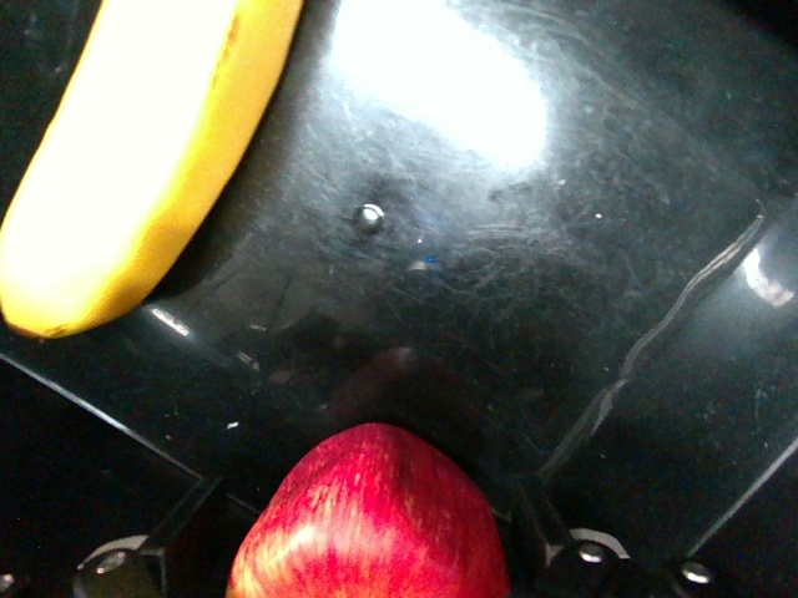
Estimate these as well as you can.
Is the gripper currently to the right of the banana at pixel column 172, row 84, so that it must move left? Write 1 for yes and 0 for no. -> 1
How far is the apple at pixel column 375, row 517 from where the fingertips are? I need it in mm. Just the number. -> 56
